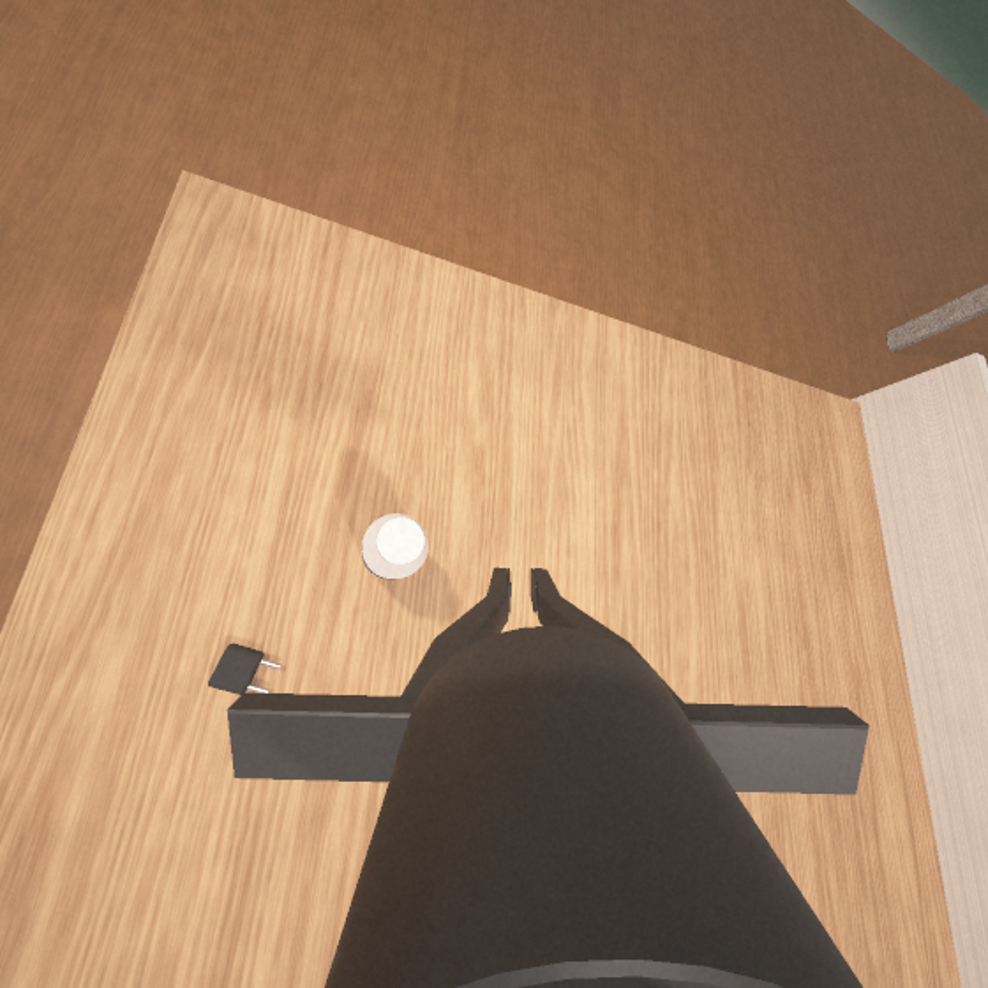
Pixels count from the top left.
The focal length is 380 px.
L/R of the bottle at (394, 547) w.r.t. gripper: left
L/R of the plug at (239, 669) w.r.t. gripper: left
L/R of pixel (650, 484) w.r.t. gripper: right
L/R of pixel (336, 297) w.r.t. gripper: left
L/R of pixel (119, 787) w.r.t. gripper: left
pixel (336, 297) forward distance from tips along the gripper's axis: 0.26 m
